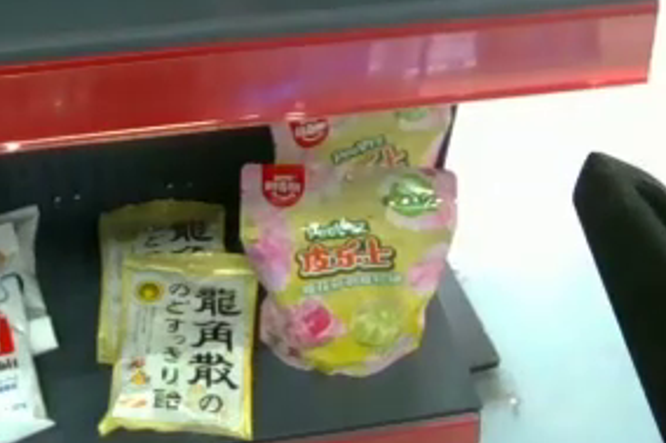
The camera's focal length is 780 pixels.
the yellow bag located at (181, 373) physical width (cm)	12
